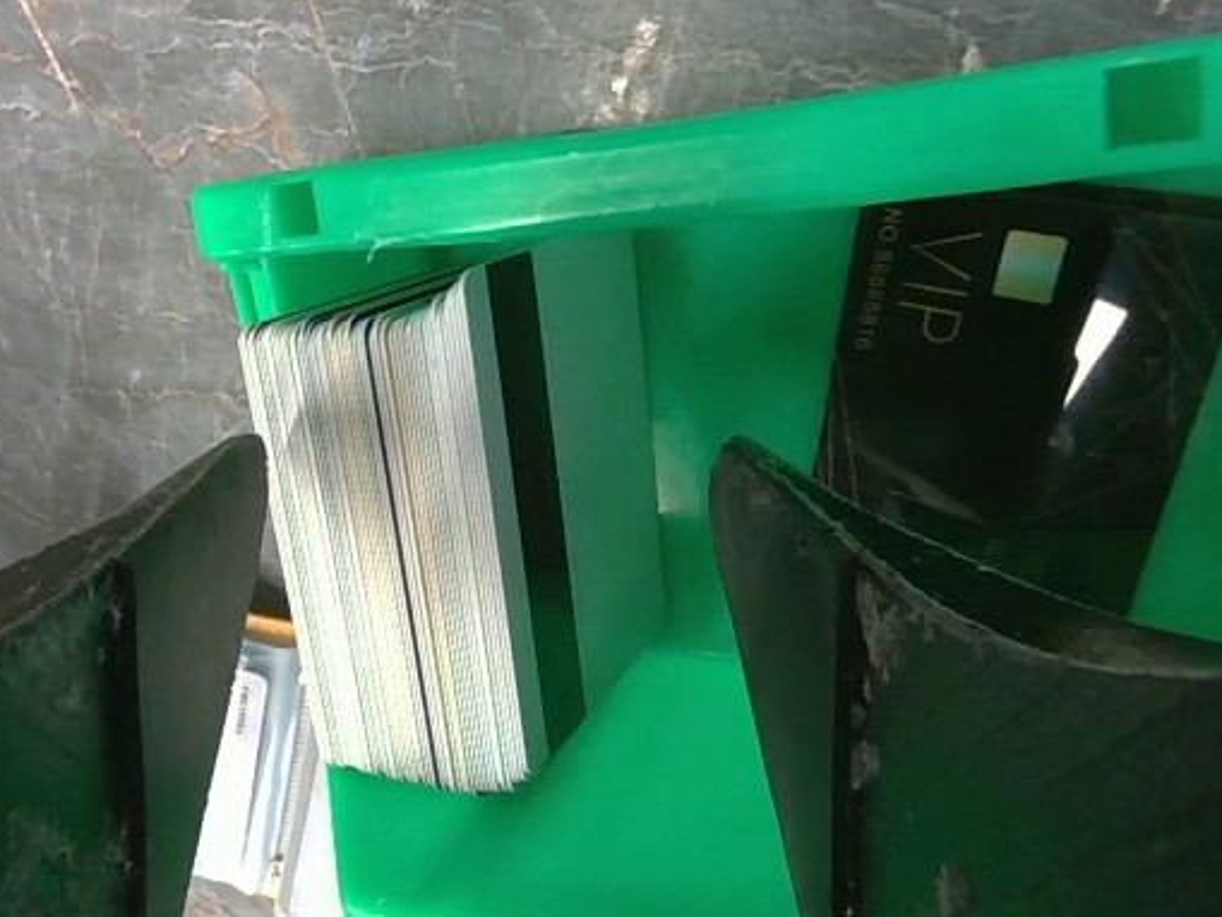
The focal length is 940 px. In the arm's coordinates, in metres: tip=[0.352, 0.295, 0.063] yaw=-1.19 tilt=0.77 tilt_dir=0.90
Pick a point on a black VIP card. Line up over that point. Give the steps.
Black VIP card: at (1033, 330)
Spot straight below the gripper: (484, 455)
Gap right in the image: about 0.077 m
Gap up in the image: about 0.019 m
Image right, in the arm's axes = (cos(yaw), sin(yaw)) = (cos(-1.19), sin(-1.19)) = (0.372, -0.928)
Image up, in the arm's axes = (-sin(yaw), cos(yaw)) = (0.928, 0.372)
Move = gap right * image right + gap up * image up = 0.077 * (0.372, -0.928) + 0.019 * (0.928, 0.372) = (0.046, -0.064) m
Goal = tip + move = (0.352, 0.295) + (0.046, -0.064) = (0.398, 0.231) m
Length of the move = sqrt(0.046^2 + (-0.064)^2) = 0.079 m
Lined up before the move (within 0.02 m)? 0.079 >= 0.02, so no
